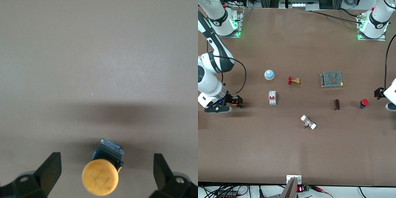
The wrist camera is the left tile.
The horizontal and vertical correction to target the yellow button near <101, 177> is 0.7 cm to the left and 1.8 cm down.
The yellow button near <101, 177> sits 15.9 cm from the camera.
